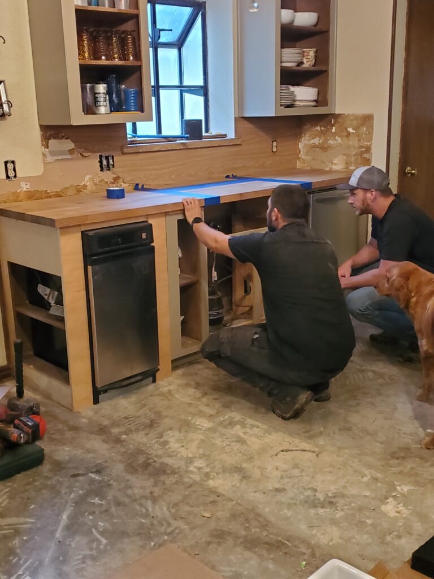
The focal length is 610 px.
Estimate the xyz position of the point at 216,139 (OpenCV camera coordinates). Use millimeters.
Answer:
(-2, -1008, 4102)

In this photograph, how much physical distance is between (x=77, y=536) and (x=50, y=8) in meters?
2.42

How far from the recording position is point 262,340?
2850 mm

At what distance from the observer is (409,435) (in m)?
2.63

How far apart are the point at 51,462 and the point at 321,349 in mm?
1230

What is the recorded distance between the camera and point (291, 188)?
2.62 metres

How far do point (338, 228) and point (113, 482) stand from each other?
244cm

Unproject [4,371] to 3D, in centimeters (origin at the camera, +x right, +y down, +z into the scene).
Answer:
(-115, 44, 329)

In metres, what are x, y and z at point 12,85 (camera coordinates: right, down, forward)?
(-1.05, -1.04, 3.10)

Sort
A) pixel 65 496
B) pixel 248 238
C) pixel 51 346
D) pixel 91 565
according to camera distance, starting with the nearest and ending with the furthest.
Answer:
1. pixel 91 565
2. pixel 65 496
3. pixel 248 238
4. pixel 51 346

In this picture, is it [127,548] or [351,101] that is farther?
[351,101]

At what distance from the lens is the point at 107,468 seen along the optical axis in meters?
2.42

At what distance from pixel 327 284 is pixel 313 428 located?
65 cm

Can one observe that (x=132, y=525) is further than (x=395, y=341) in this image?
No

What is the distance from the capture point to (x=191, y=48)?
4.15 meters

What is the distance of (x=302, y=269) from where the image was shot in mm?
2594

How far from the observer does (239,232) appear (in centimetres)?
402

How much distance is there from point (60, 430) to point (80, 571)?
0.93 m

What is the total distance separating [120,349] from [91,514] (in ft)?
3.18

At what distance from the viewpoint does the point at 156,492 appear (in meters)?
2.26

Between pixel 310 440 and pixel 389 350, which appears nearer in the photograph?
pixel 310 440

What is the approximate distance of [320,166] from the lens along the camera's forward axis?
460 cm

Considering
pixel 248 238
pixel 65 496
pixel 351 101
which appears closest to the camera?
pixel 65 496
